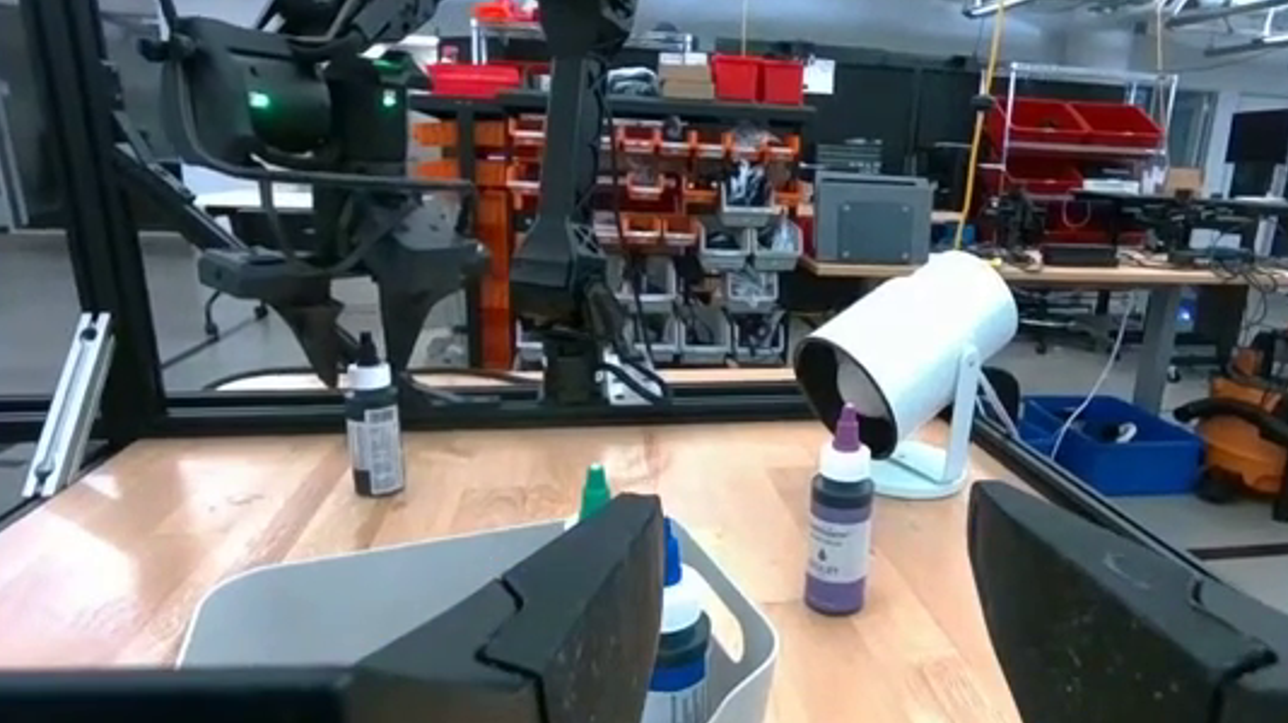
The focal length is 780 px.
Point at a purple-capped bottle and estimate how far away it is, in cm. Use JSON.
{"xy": [840, 485], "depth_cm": 42.4}
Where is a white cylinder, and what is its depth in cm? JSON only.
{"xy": [876, 362], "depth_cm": 55.2}
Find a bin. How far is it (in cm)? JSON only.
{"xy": [309, 613], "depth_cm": 32.4}
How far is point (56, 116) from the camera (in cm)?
56.9
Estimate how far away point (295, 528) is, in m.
0.512
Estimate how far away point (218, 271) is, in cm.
45.4
